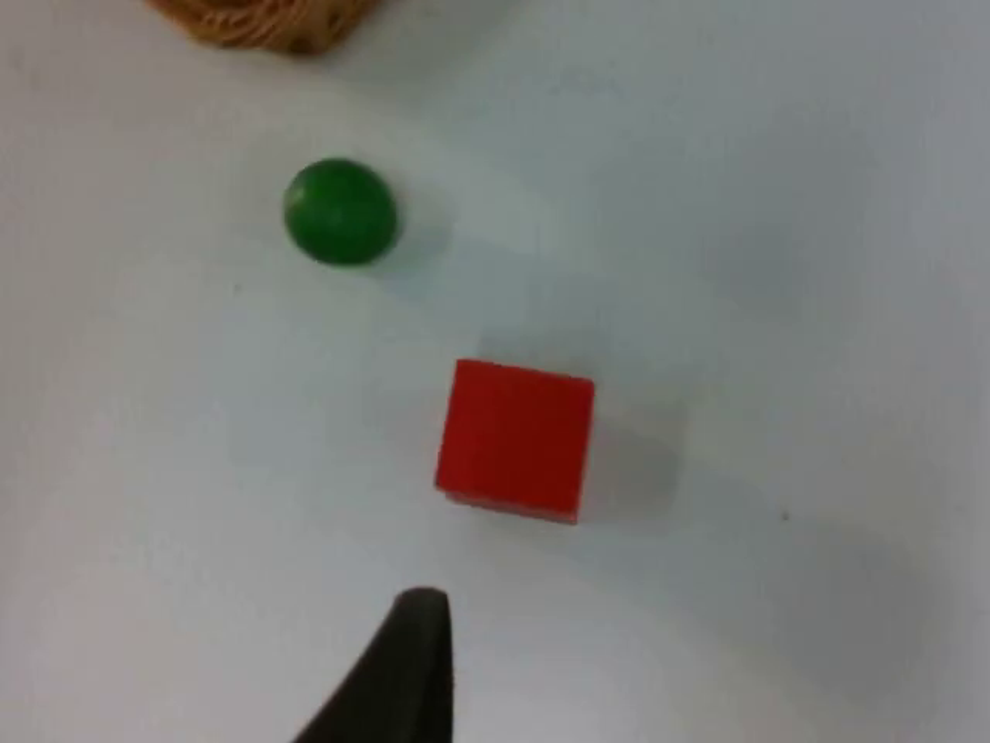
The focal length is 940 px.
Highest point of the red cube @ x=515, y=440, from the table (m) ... 0.051
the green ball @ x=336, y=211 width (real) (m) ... 0.043
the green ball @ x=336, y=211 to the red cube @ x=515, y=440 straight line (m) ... 0.117
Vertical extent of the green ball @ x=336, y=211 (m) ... 0.040
